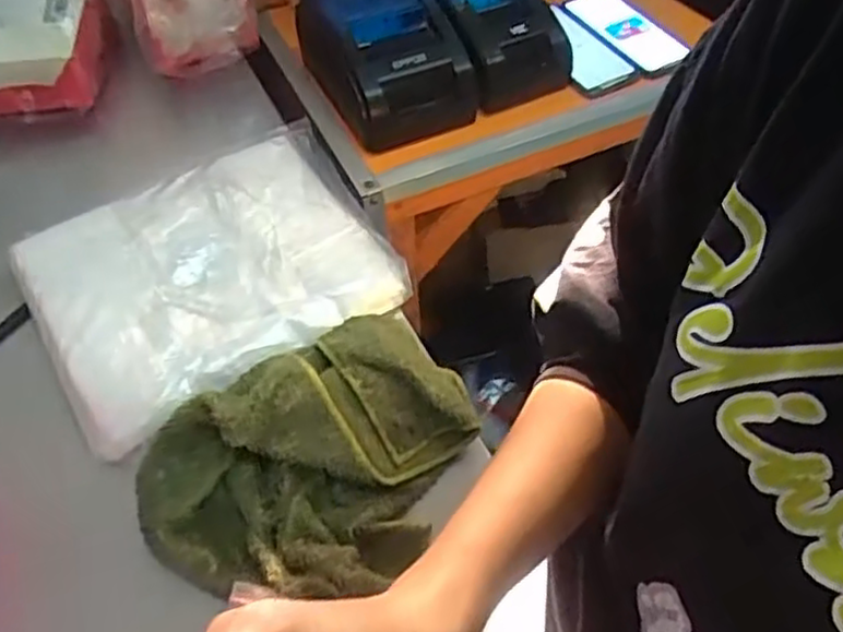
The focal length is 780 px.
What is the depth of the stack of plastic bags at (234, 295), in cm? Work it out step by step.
Opposite edges: (65, 393), (380, 235)
Real span ≈ 28.6 cm
Apparent span = √((380 − 65)² + (393 − 235)²) = 352 px
Depth = focal length × real span ÷ apparent span = 780 × 28.6 ÷ 352 = 63.4 cm
